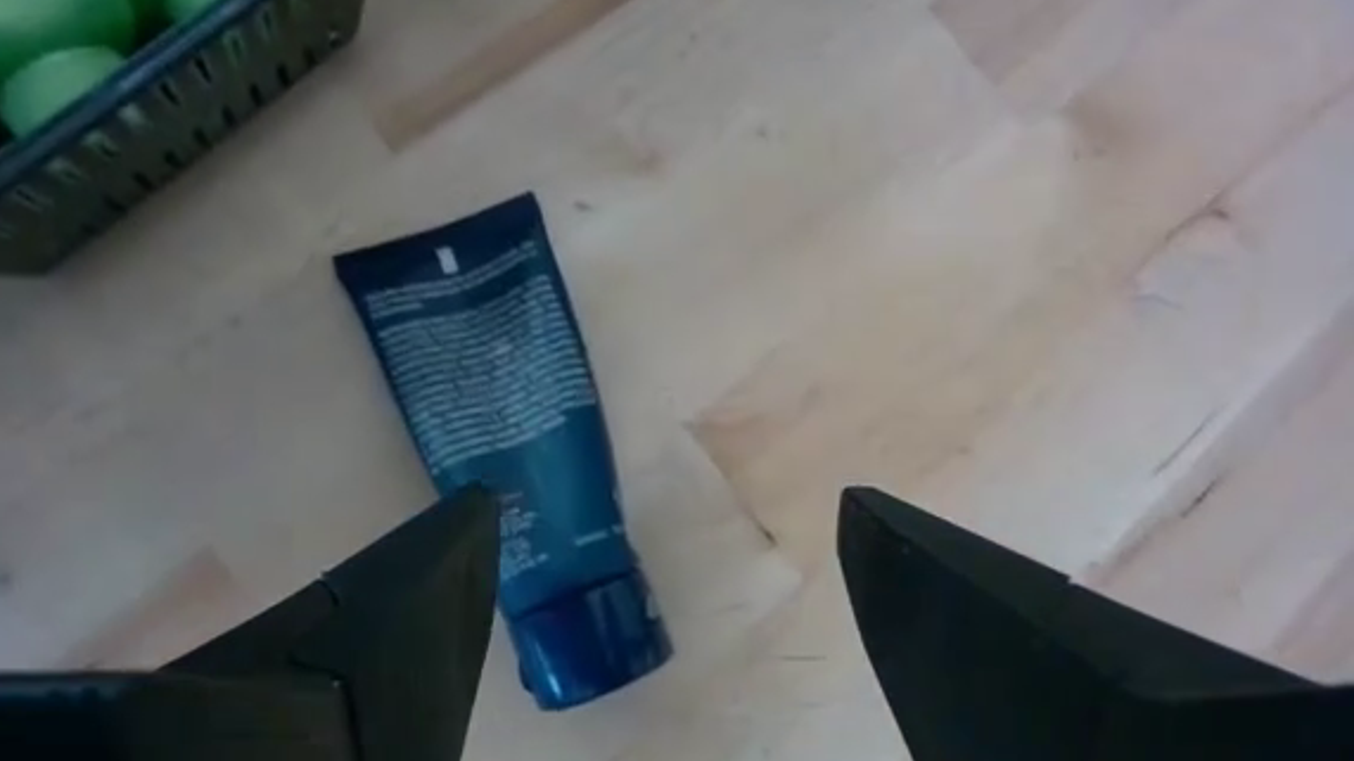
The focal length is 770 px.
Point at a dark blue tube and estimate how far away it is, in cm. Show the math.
Pixel: (456, 290)
Edges: (435, 232), (588, 700)
Apparent size = √((588 - 435)² + (700 - 232)²) = 492 px
True size ≈ 9.9 cm
Depth = focal length × true size / apparent size = 770 × 9.9 / 492 = 15.5 cm
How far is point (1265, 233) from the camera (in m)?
0.209
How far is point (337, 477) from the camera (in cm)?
16.0
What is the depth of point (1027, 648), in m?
0.067
